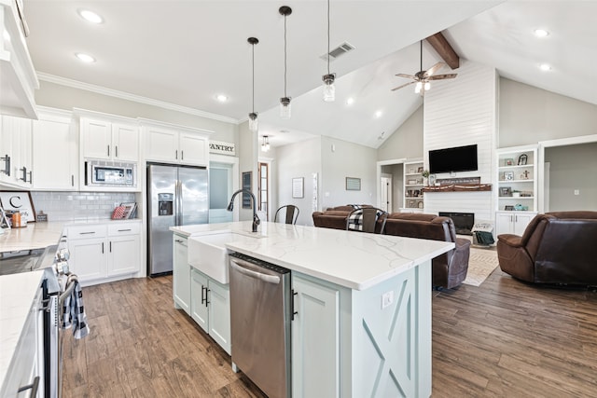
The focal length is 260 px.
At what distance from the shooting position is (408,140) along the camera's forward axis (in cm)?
927

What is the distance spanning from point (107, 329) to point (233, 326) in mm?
1552

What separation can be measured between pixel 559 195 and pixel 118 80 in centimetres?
952

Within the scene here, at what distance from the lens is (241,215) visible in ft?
17.9

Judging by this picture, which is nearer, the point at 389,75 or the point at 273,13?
the point at 273,13

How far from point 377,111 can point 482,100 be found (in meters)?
2.70

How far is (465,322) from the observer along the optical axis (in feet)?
8.13

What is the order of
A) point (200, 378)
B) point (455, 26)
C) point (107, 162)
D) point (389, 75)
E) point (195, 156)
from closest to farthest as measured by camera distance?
point (200, 378), point (107, 162), point (195, 156), point (455, 26), point (389, 75)

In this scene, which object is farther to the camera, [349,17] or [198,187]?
[198,187]

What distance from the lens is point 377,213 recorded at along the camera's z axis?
299 cm

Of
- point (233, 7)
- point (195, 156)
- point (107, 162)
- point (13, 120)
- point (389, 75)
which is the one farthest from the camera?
point (389, 75)

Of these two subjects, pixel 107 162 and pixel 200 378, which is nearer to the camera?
pixel 200 378

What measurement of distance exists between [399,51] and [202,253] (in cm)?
683

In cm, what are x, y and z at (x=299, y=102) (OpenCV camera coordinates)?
(3, -236, 638)

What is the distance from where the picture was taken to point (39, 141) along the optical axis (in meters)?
3.31

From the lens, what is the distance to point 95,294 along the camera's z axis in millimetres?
3316

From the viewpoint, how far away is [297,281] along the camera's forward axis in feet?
4.22

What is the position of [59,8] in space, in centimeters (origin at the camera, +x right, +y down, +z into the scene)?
(-209, -166, 226)

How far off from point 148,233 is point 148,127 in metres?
1.65

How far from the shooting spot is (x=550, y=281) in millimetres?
3221

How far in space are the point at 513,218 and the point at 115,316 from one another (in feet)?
26.2

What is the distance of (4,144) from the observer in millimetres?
2371

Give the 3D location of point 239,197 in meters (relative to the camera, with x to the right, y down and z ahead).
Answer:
(-1.26, -0.04, 5.50)
